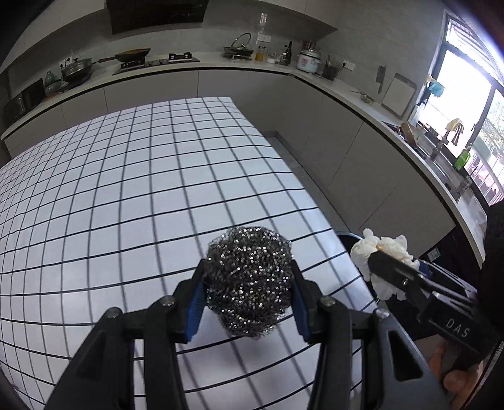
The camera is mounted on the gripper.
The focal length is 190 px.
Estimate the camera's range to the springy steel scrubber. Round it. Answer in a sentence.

Seen from the camera, the springy steel scrubber lies at a depth of 3 in.

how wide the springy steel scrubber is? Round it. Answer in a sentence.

The physical width of the springy steel scrubber comes out to 2 in.

